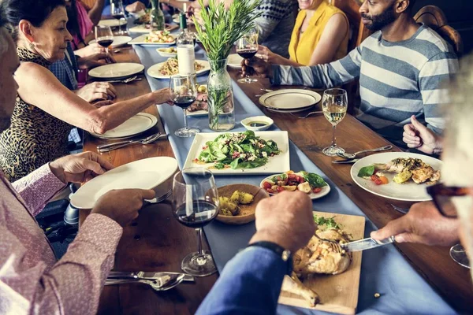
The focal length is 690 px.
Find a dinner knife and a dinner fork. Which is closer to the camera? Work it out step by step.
Dinner knife: pixel (146, 275), depth: about 131.6 cm
Dinner fork: pixel (128, 143), depth: about 190.1 cm
Depths: 131.6 < 190.1
Closer to the camera: dinner knife
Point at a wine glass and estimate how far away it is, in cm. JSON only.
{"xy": [195, 213], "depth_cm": 128.5}
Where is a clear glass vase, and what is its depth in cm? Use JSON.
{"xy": [220, 97], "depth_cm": 192.7}
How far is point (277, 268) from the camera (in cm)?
116.1
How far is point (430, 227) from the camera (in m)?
1.262
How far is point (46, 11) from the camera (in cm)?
196.5
